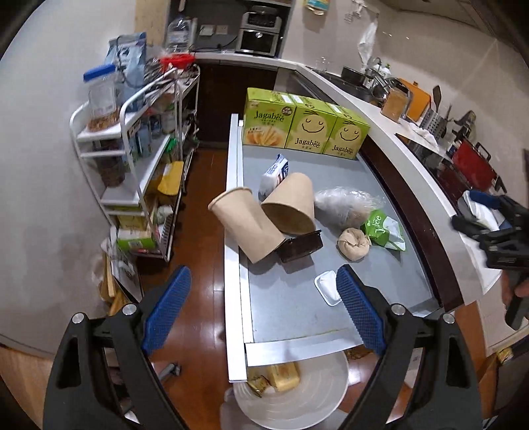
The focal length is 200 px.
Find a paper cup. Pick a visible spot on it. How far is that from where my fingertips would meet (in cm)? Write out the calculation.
Where the fingertips would meet: pixel (261, 269), depth ≈ 13.1 cm
Paper cup: pixel (235, 208), depth ≈ 23.2 cm
Ahead = object depth - fingertip depth = 23.2 - 13.1 = 10.1 cm
Right of the fingertips ≈ -3.0 cm
Down from the fingertips ≈ -4.4 cm
Distance = sqrt(ahead^2 + right^2 + down^2) = sqrt(10.1^2 + (-3.0)^2 + (-4.4)^2) = 11.4 cm
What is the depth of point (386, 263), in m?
0.30
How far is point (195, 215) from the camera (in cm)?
116.9
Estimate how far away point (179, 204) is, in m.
1.15
